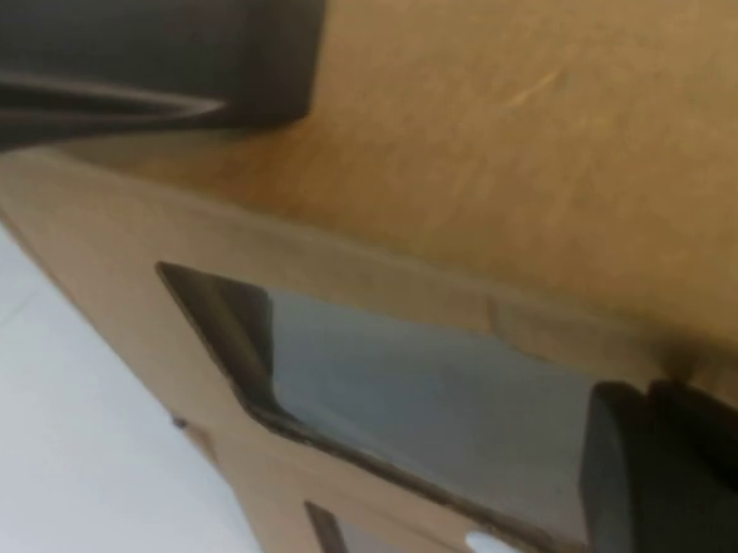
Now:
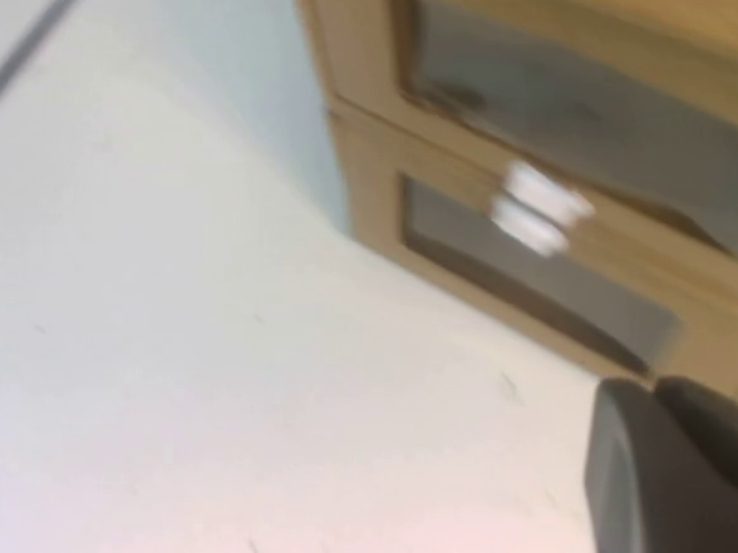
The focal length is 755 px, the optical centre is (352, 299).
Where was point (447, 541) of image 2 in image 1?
out of view
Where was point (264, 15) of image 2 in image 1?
hidden
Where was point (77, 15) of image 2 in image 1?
out of view
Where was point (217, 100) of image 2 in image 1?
[98, 369]
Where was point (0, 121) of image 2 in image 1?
out of view
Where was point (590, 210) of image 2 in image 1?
out of view
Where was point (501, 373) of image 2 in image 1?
out of view
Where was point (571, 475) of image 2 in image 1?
out of view
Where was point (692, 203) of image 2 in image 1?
out of view
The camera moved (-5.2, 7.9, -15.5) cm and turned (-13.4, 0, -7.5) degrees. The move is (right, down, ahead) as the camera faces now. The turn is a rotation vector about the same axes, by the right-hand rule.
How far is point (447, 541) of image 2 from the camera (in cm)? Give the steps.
In image 1: out of view, so can't triangulate
Estimated depth ≈ 46.5 cm
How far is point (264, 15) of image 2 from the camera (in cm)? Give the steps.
In image 1: hidden, so can't triangulate
Estimated depth ≈ 71.1 cm
